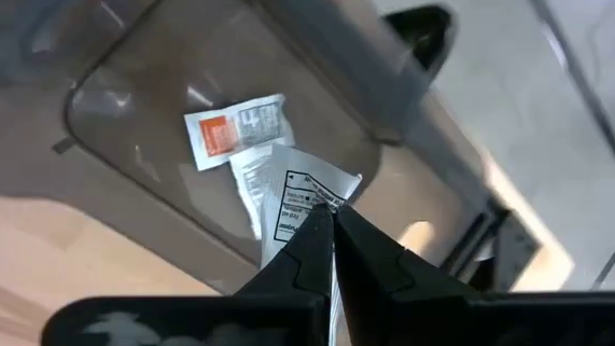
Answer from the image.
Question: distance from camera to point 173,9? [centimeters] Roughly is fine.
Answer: 19 centimeters

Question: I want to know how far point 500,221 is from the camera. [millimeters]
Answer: 298 millimeters

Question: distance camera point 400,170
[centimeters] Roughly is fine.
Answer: 27 centimeters

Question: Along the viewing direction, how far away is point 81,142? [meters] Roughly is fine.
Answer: 0.18 meters

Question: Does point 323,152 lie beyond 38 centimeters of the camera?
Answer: nope

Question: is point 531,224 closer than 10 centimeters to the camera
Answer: nope

